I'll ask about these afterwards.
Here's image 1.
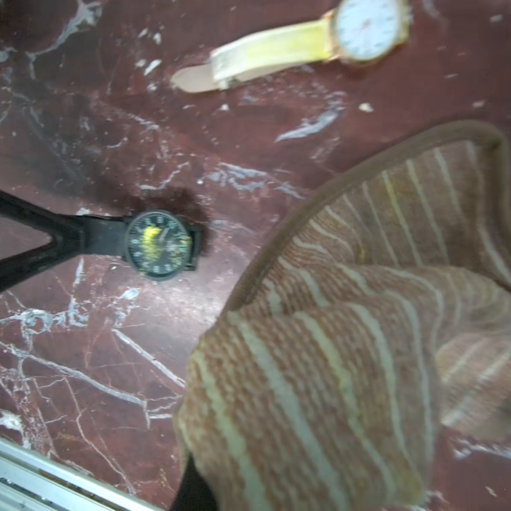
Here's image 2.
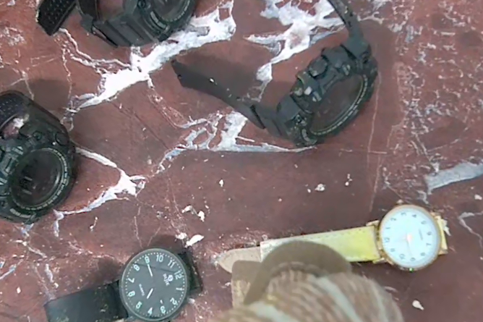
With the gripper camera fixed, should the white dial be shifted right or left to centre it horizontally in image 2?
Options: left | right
left

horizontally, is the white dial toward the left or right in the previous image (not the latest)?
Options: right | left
right

